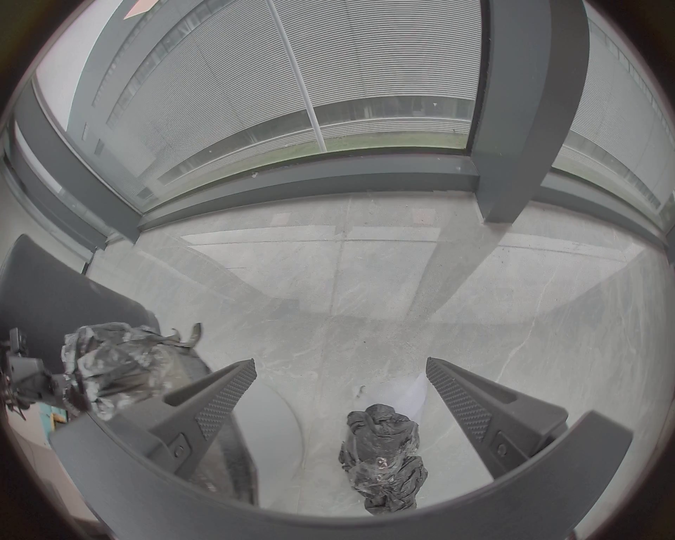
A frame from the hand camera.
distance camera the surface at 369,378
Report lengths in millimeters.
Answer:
220
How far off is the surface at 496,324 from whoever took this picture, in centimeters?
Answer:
20.1
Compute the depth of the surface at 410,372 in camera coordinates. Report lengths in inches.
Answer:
8.3
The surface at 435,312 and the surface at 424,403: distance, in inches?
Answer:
4.9
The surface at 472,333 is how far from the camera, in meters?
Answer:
0.207
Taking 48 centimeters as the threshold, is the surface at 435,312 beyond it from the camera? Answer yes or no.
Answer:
no
